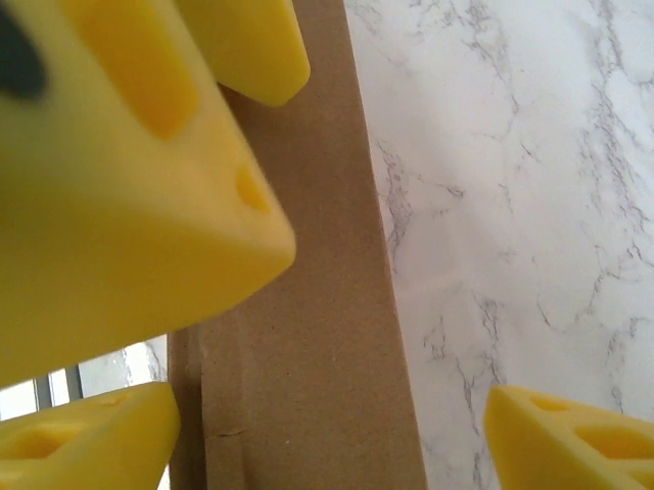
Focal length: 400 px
- Which would the camera see as farther away: the spot at pixel column 601, row 79 or the spot at pixel column 174, row 446?
- The spot at pixel column 601, row 79, it's more distant.
- Which is more close to camera, the spot at pixel column 135, row 471 or the spot at pixel column 555, row 147?
- I'd say the spot at pixel column 135, row 471.
- checking depth order, the spot at pixel column 304, row 123 or the spot at pixel column 442, row 125 nearer the camera?
- I'd say the spot at pixel column 304, row 123.
- Q: distance between the spot at pixel column 135, row 471 and the spot at pixel column 442, row 125?
- Somewhere around 302 millimetres.
- Distance from the spot at pixel column 304, row 123 to the spot at pixel column 174, row 446?
- Just about 93 millimetres.
- Need depth of the spot at pixel column 387, row 292 from the camera.
- Somewhere near 102 millimetres.
